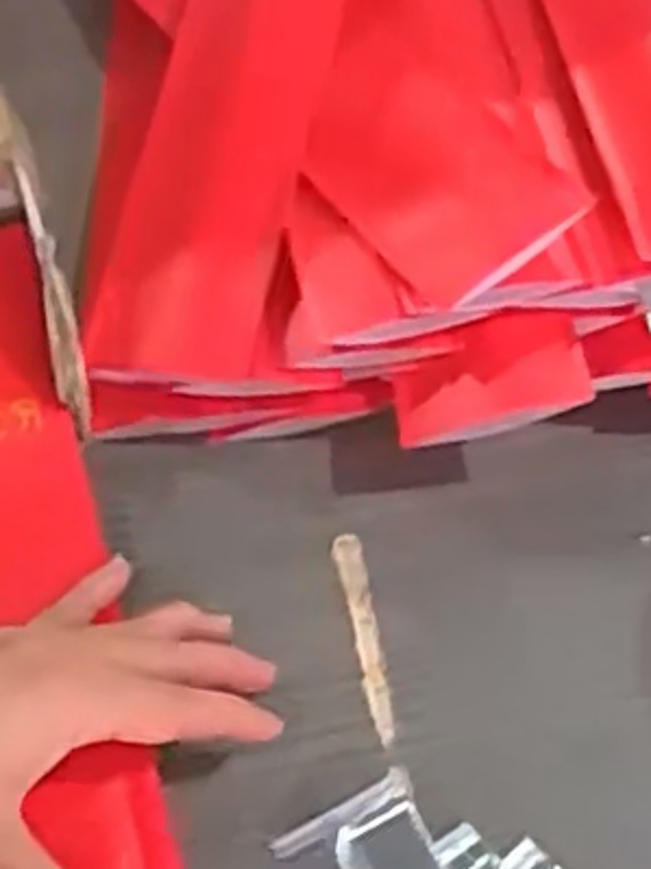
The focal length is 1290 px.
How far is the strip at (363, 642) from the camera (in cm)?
49.5
